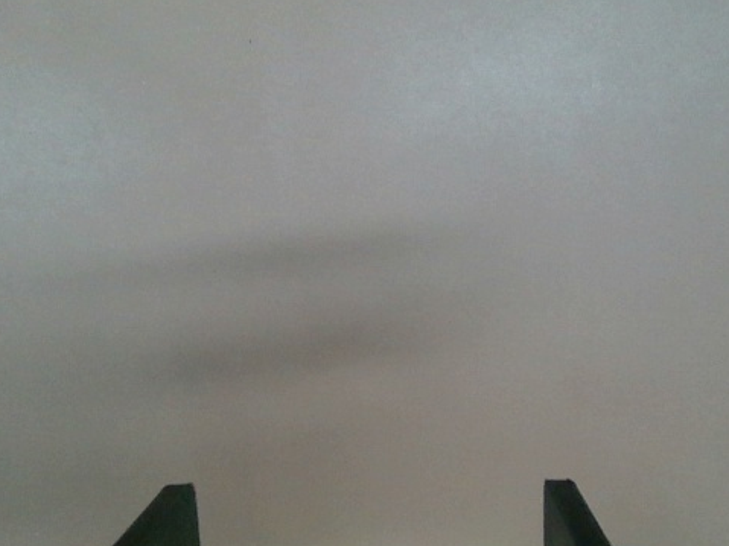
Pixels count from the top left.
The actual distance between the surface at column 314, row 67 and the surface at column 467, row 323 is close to thirty centimetres.
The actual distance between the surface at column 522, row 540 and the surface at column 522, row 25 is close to fifty-six centimetres.
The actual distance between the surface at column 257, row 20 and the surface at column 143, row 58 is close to twelve centimetres.
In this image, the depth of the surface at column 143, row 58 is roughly sixty centimetres.
